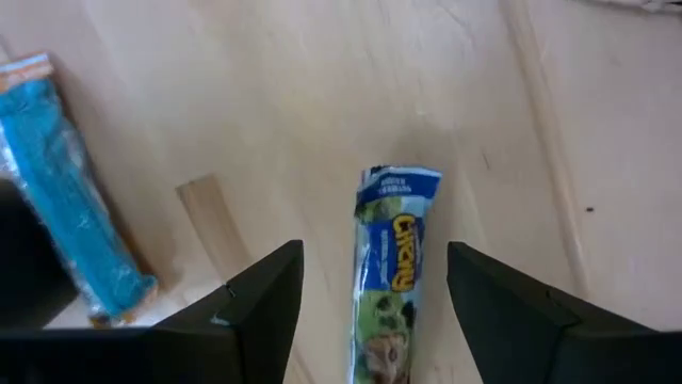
[INFO] the blue bar at pixel <64, 186> approach depth from the fingertips: 2 in
[INFO] left or right from the jaws to the blue bar at pixel <64, 186>: Left
[INFO] depth to the blue-green granola bar at pixel <393, 271>: 5 in
